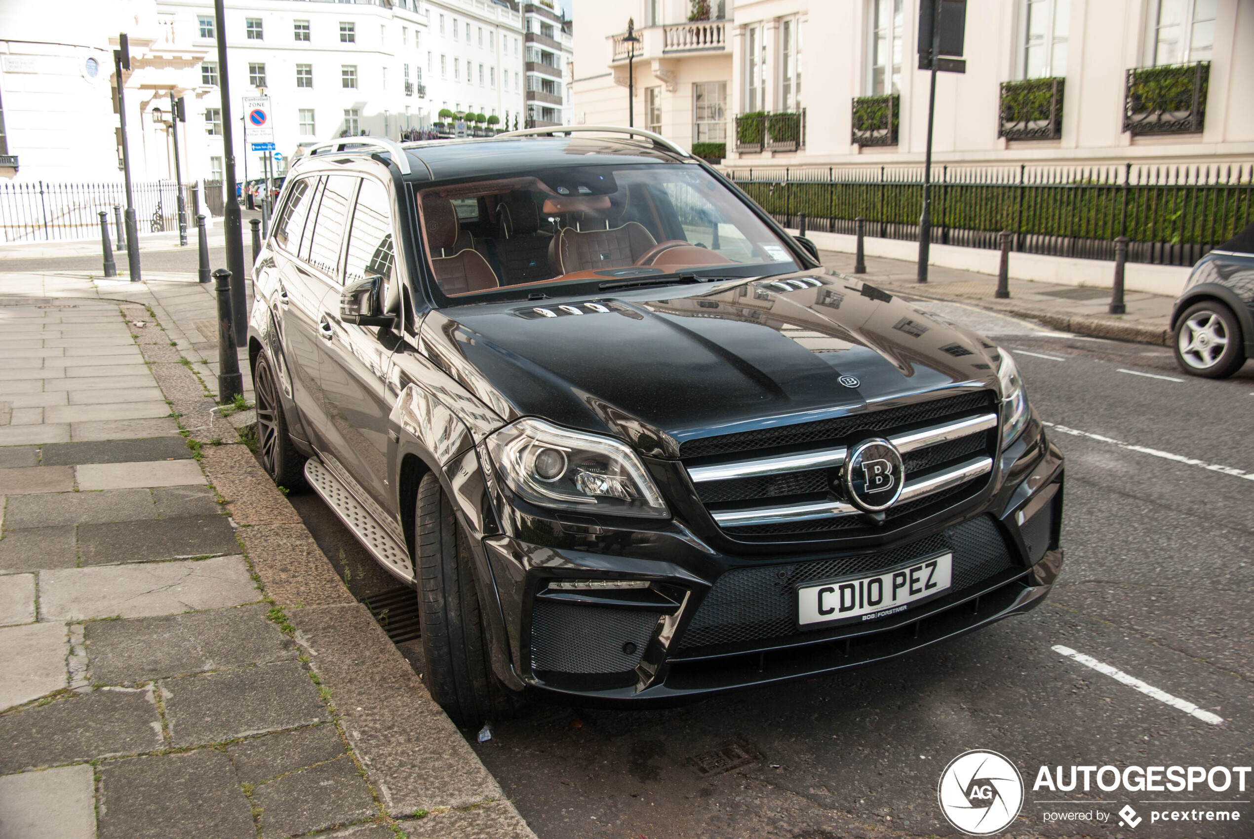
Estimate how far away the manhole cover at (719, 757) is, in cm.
320.7
